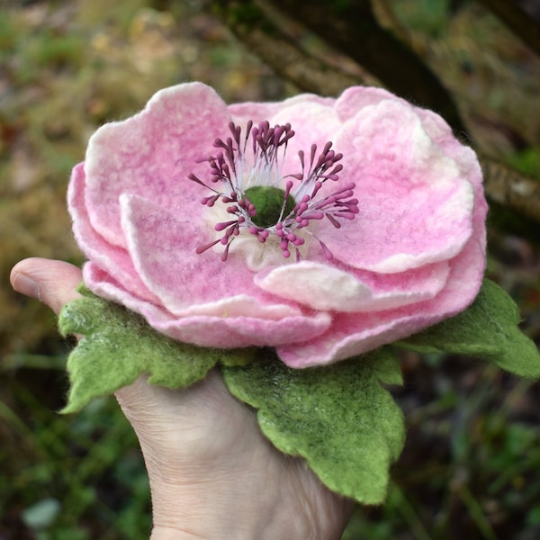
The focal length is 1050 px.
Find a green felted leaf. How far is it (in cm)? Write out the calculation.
Pixel: (129, 352)
Edges: (60, 330), (247, 361)
Apparent size = √((247 − 60)² + (361 − 330)²) = 190 px
Actual size ≈ 6.3 cm
Distance = focal length × actual size ÷ apparent size = 1050 × 6.3 ÷ 190 = 34.8 cm
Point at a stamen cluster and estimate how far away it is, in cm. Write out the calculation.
Pixel: (269, 178)
Edges: (190, 175), (357, 211)
Apparent size = √((357 − 190)² + (211 − 175)²) = 171 px
Actual size ≈ 6.2 cm
Distance = focal length × actual size ÷ apparent size = 1050 × 6.2 ÷ 171 = 38.1 cm
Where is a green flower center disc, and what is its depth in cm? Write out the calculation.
Pixel: (269, 204)
Edges: (245, 193), (289, 213)
Apparent size = √((289 − 245)² + (213 − 193)²) = 48 px
Actual size ≈ 1.8 cm
Distance = focal length × actual size ÷ apparent size = 1050 × 1.8 ÷ 48 = 39.4 cm
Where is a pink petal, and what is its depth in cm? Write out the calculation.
Pixel: (209, 324)
Edges: (85, 281), (324, 331)
Apparent size = √((324 − 85)² + (331 − 281)²) = 244 px
Actual size ≈ 8.1 cm
Distance = focal length × actual size ÷ apparent size = 1050 × 8.1 ÷ 244 = 34.9 cm
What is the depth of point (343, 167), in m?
0.401
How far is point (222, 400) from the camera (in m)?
0.374
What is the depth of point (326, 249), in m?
0.370
